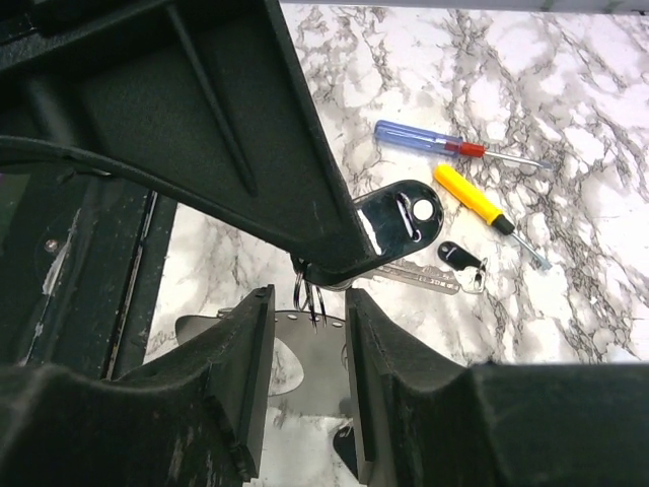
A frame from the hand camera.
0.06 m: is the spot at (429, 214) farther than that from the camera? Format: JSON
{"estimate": true}
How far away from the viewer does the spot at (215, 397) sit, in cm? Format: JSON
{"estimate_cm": 6.9}
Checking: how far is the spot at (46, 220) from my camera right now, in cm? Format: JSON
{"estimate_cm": 38.5}
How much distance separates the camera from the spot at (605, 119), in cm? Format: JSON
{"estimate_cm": 48.2}
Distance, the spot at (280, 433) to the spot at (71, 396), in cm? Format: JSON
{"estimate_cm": 29.5}
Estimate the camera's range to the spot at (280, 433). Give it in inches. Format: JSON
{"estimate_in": 11.9}
